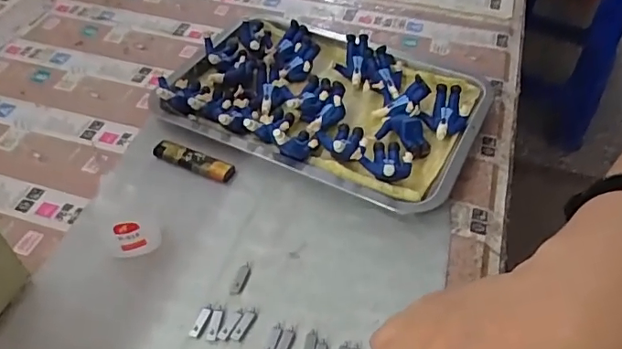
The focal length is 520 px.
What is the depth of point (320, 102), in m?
0.518
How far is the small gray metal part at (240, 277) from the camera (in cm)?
40.1
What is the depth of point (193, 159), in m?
0.478
